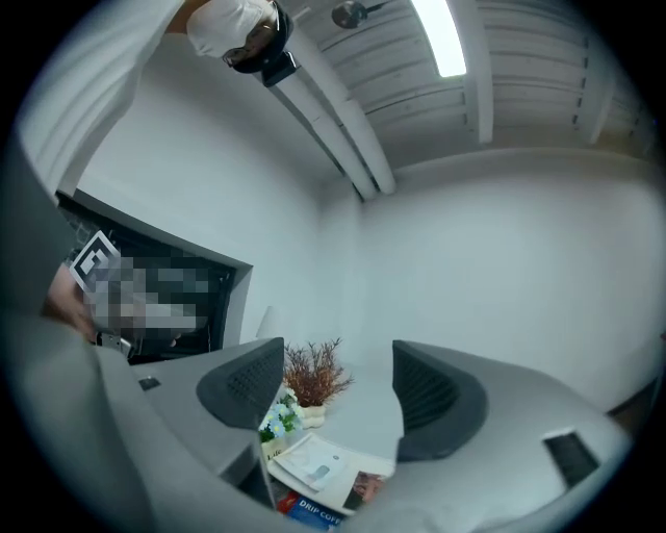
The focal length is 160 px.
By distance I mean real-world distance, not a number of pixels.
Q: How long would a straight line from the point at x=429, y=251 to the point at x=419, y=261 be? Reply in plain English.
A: A straight line from the point at x=429, y=251 to the point at x=419, y=261 would be 11.4 centimeters long.
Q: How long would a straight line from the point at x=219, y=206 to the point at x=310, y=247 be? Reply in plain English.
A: A straight line from the point at x=219, y=206 to the point at x=310, y=247 would be 84.8 centimeters long.
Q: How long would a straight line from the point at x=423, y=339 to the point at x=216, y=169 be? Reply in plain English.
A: A straight line from the point at x=423, y=339 to the point at x=216, y=169 would be 183.2 centimeters long.
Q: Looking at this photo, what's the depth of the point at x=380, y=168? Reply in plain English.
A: Measured from the camera, the point at x=380, y=168 is 124.4 centimeters away.
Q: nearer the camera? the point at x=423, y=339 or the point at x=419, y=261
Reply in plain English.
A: In the depth comparison of the point at x=423, y=339 and the point at x=419, y=261, the closer one is the point at x=423, y=339.
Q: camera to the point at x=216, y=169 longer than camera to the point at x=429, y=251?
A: no
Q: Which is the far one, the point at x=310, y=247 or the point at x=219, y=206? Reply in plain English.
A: Of the two, the point at x=310, y=247 and the point at x=219, y=206, the farther is the point at x=310, y=247.
